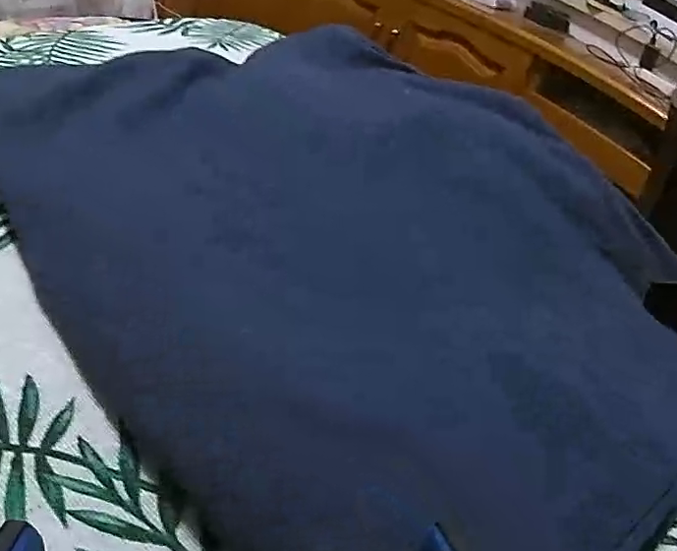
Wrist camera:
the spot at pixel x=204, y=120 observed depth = 0.253 m.
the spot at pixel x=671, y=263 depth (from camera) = 0.270 m.
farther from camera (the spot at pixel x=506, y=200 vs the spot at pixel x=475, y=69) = The spot at pixel x=475, y=69.
